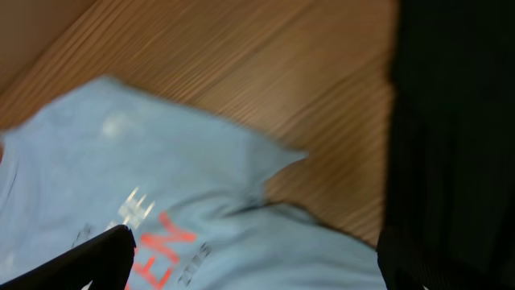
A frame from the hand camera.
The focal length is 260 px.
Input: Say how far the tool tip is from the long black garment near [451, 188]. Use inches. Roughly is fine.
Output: approx 10 inches
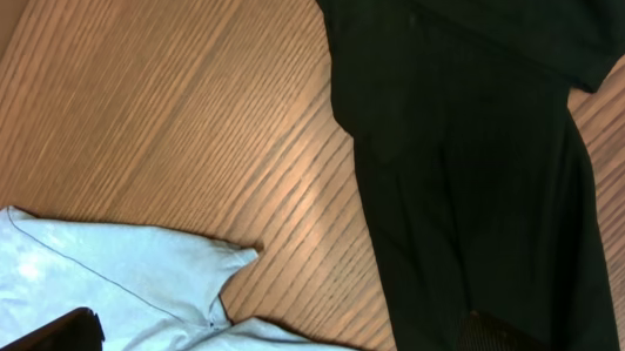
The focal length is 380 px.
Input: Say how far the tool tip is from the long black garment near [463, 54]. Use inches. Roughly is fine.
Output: approx 9 inches
